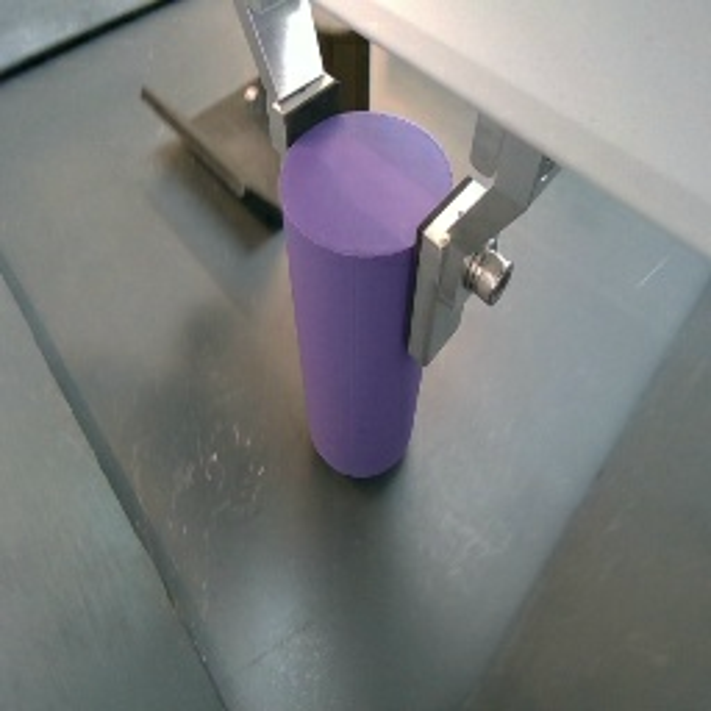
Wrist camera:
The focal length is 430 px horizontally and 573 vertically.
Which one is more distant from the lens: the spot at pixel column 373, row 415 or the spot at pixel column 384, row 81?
The spot at pixel column 384, row 81

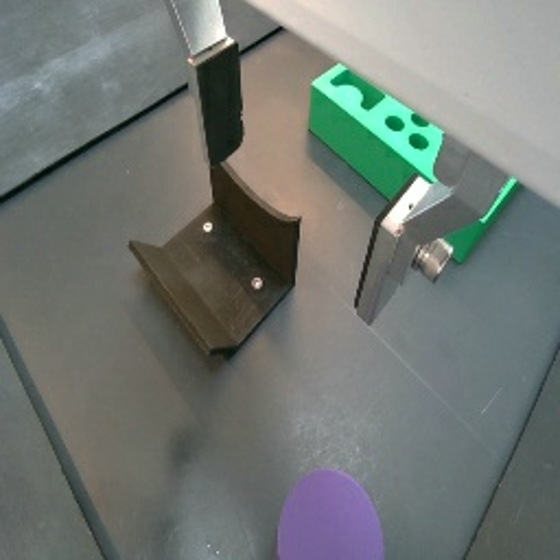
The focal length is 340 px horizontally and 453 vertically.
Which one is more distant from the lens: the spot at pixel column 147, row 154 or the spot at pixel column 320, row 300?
The spot at pixel column 147, row 154

